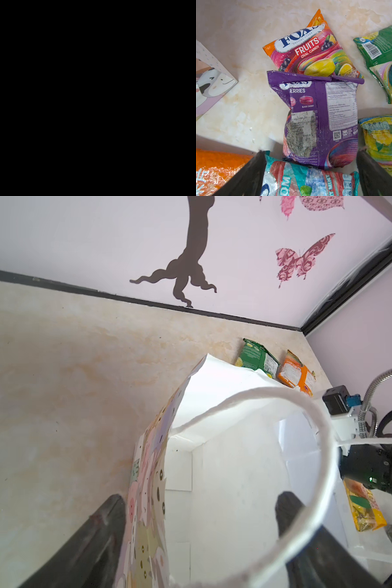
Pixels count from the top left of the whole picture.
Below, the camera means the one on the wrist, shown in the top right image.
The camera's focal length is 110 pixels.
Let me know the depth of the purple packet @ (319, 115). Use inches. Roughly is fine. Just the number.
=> 6
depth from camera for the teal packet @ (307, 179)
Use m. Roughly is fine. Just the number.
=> 0.14
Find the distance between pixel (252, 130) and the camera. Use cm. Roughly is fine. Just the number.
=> 21
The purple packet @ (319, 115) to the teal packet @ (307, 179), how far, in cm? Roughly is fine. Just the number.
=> 8
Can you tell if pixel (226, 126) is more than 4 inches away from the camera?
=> yes
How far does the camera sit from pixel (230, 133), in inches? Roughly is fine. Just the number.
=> 8
